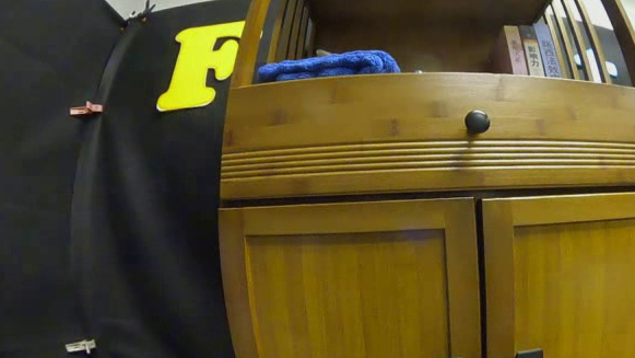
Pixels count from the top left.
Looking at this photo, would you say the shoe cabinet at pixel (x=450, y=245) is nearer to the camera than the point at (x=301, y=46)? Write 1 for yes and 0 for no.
1

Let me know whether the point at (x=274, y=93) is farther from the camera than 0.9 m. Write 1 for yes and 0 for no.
0

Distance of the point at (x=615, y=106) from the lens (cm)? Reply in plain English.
The distance between the lens and the point at (x=615, y=106) is 29.6 cm.

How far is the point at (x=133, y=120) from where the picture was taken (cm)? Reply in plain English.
The point at (x=133, y=120) sits 91.2 cm from the camera.

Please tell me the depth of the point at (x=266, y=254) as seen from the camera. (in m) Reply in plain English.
Along the camera's viewing axis, the point at (x=266, y=254) is 0.370 m out.

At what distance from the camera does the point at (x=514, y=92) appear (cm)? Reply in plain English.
In this image, the depth of the point at (x=514, y=92) is roughly 33.5 cm.

